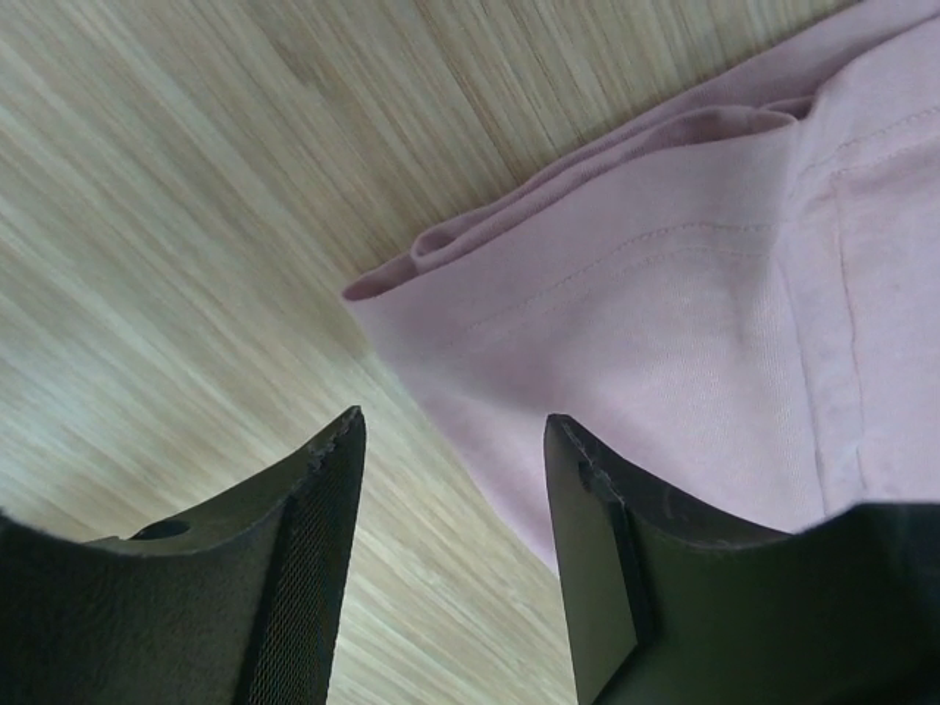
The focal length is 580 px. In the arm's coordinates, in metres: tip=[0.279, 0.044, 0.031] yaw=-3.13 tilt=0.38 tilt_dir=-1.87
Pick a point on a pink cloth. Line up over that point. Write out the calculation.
Pink cloth: at (710, 287)
Where the gripper would land: (451, 387)
Gap right in the image: about 0.070 m
Gap up in the image: about 0.029 m
Image right, in the arm's axes = (cos(yaw), sin(yaw)) = (cos(-3.13), sin(-3.13)) = (-1.000, -0.012)
Image up, in the arm's axes = (-sin(yaw), cos(yaw)) = (0.012, -1.000)
Move = gap right * image right + gap up * image up = 0.070 * (-1.000, -0.012) + 0.029 * (0.012, -1.000) = (-0.070, -0.030) m
Target = tip + move = (0.279, 0.044) + (-0.070, -0.030) = (0.209, 0.014) m
Length of the move = sqrt((-0.070)^2 + (-0.030)^2) = 0.076 m
Already lined up (within 0.02 m)? 0.076 >= 0.02, so no
